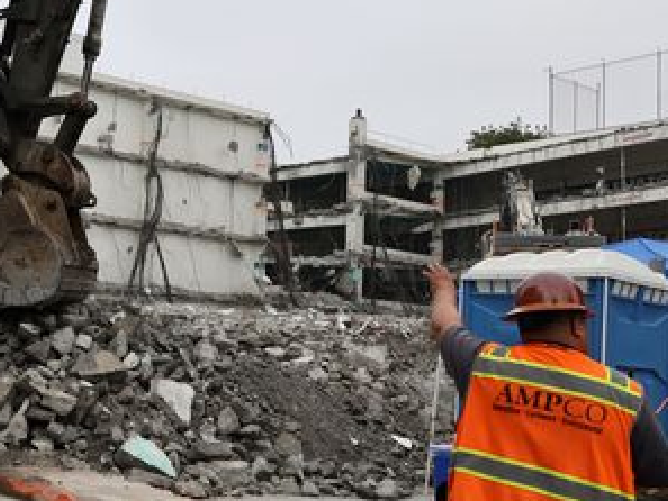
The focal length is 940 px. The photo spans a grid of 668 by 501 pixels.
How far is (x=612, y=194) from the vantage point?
43176mm

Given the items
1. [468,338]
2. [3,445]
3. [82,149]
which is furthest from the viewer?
[82,149]

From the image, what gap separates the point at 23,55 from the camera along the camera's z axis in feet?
25.2

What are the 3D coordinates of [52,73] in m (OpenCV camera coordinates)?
(-2.39, -1.52, 7.73)

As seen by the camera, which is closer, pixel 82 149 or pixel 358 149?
pixel 82 149

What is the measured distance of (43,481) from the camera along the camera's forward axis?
624 cm

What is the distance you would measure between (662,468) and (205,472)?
4.94 meters

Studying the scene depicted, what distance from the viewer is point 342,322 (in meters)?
15.6

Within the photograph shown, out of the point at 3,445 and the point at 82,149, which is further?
the point at 82,149

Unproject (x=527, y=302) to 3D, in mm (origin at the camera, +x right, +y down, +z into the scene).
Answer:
(533, 152, 2905)

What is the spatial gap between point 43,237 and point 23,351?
41.1 inches

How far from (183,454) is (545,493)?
5218 mm

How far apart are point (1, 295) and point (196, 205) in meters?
19.5

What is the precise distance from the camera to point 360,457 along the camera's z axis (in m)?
8.67

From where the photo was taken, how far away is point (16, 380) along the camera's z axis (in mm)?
7530

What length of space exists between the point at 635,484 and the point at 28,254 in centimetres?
615

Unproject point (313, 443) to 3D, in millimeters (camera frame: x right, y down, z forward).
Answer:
(-218, 1732, 8539)

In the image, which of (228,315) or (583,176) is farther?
(583,176)

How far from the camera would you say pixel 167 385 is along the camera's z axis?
8188 millimetres

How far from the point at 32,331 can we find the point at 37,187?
4.23 ft

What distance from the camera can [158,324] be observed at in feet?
31.8

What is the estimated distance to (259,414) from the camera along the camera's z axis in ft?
27.9

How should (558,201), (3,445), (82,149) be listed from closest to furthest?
(3,445)
(82,149)
(558,201)
